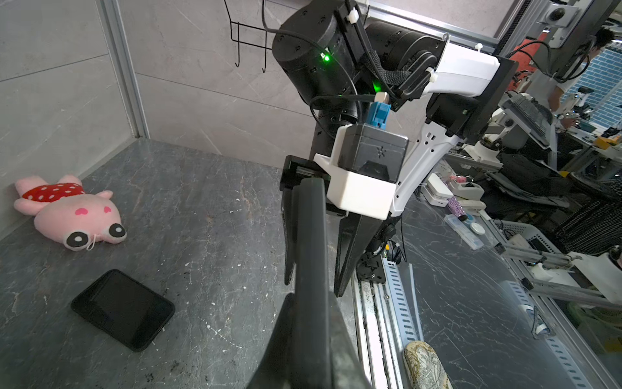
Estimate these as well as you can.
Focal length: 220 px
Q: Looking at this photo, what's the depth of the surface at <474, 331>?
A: The surface at <474, 331> sits about 0.485 meters away.
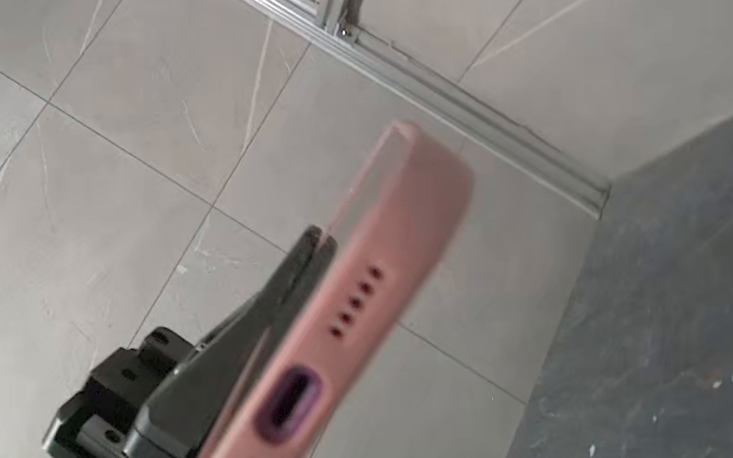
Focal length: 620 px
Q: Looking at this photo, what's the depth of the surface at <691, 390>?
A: The surface at <691, 390> sits about 0.499 meters away.
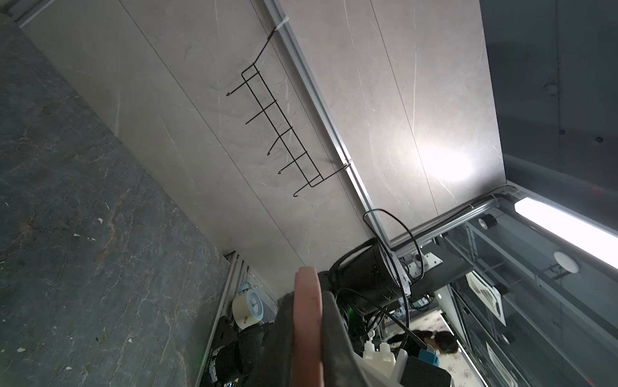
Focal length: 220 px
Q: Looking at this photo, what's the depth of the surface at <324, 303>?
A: The surface at <324, 303> sits about 0.082 meters away.
